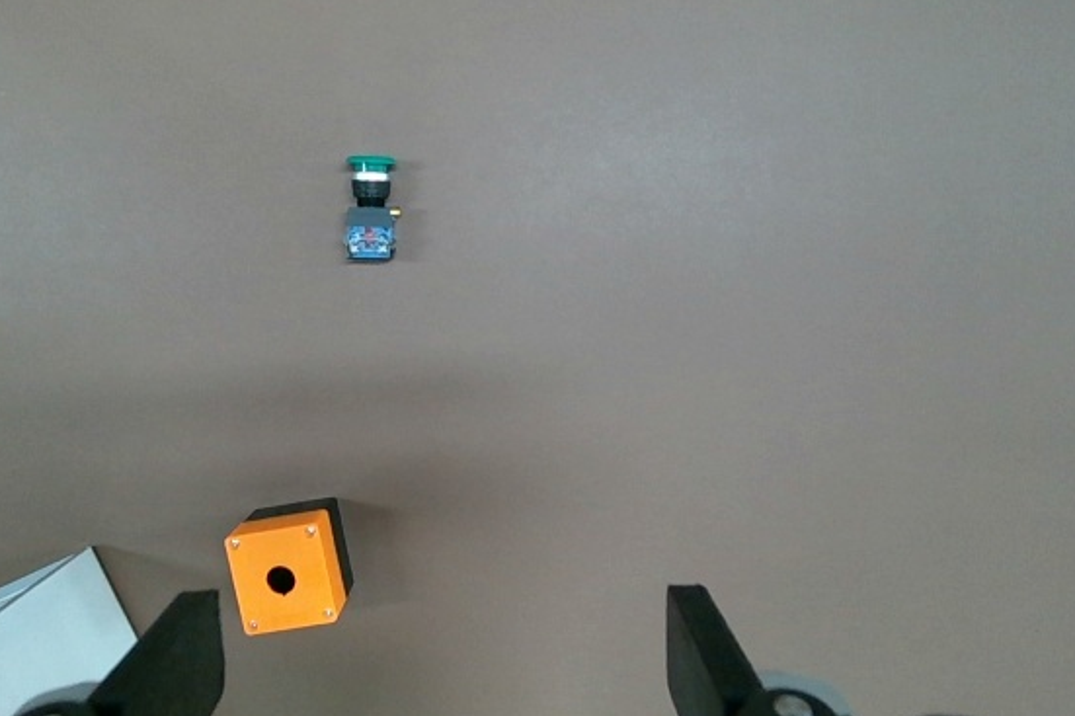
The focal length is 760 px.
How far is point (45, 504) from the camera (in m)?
0.63
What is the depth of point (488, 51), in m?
0.58
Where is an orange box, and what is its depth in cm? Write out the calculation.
Location: (287, 553)
Edge pixels: (277, 505), (301, 626)
Apparent size = √((301 − 277)² + (626 − 505)²) = 123 px
Actual size ≈ 9.7 cm
Depth = focal length × actual size ÷ apparent size = 760 × 9.7 ÷ 123 = 59.9 cm
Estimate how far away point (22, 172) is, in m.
0.60
